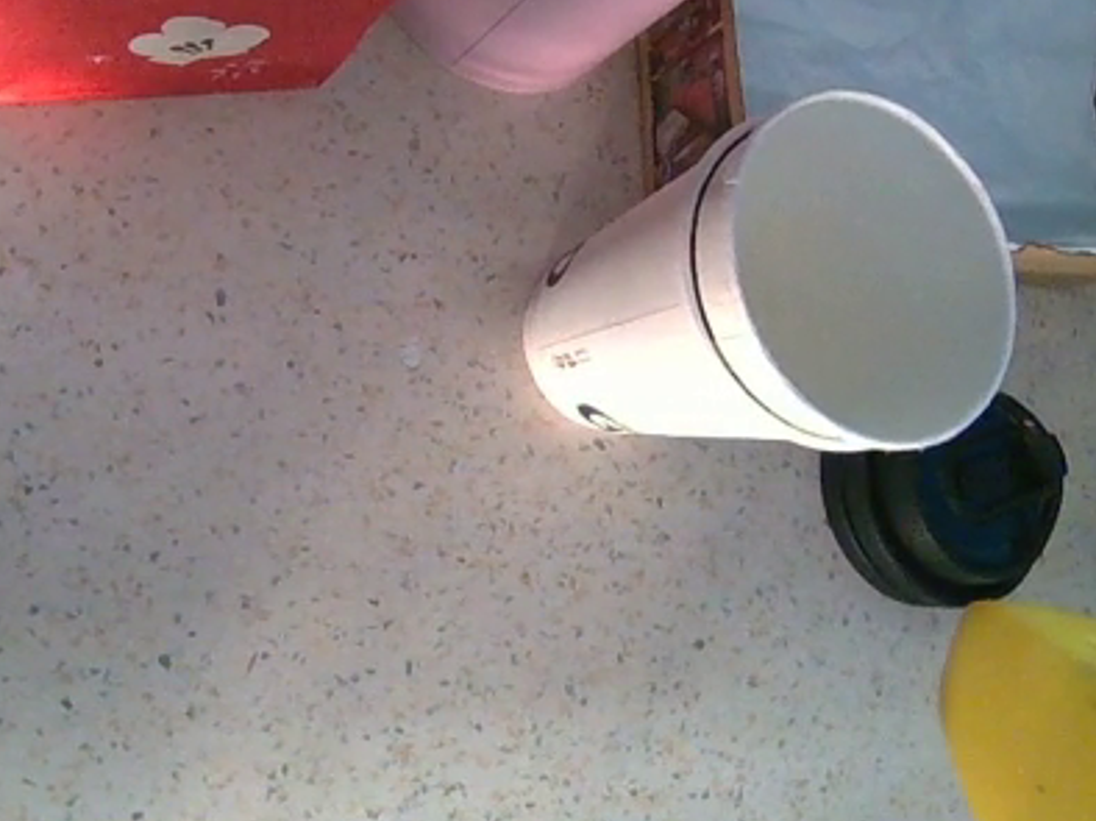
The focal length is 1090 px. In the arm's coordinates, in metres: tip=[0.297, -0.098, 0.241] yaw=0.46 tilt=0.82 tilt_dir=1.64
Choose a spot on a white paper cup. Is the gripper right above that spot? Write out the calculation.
White paper cup: pixel (813, 290)
Where the gripper would land: (93, 587)
Error right in the picture ~ 0.146 m
Error up in the picture ~ 0.070 m
Picture right, in the arm's axes = (cos(yaw), sin(yaw)) = (cos(0.46), sin(0.46)) = (0.896, 0.444)
Picture up, in the arm's axes = (-sin(yaw), cos(yaw)) = (-0.444, 0.896)
Move = error right * picture right + error up * picture up = 0.146 * (0.896, 0.444) + 0.070 * (-0.444, 0.896) = (0.100, 0.128) m
Target = tip + move = (0.297, -0.098) + (0.100, 0.128) = (0.397, 0.030) m
Distance to move = sqrt(0.100**2 + 0.128**2) = 0.162 m
Lined up (within 0.02 m)? 0.162 >= 0.02, so no
